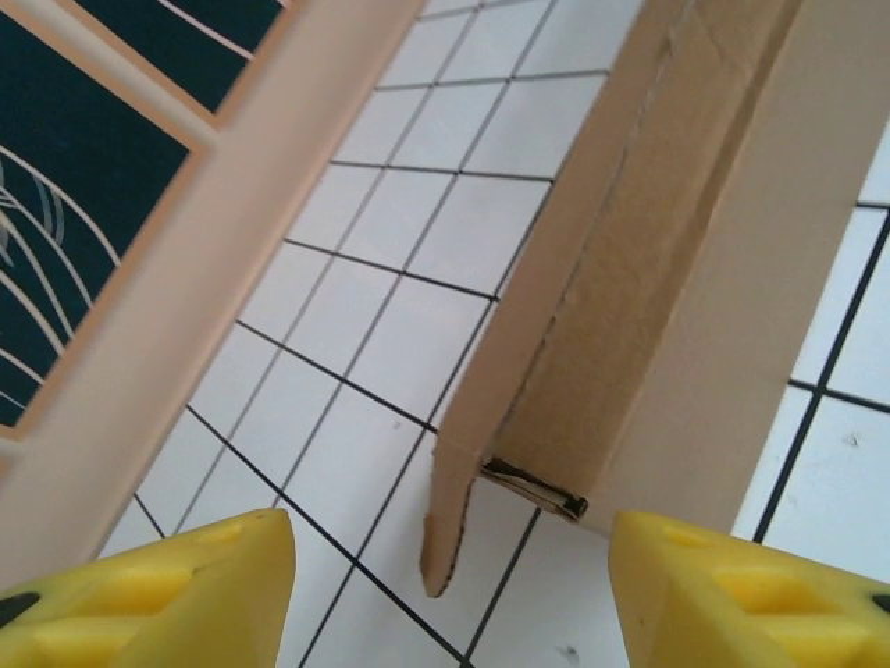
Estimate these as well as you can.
From the wrist camera, does the cardboard @ [626, 379] show up left or right of the gripper? Right
Quick check: fingertips to the cardboard @ [626, 379], along the approach axis, how far? Measure in m. About 0.055 meters
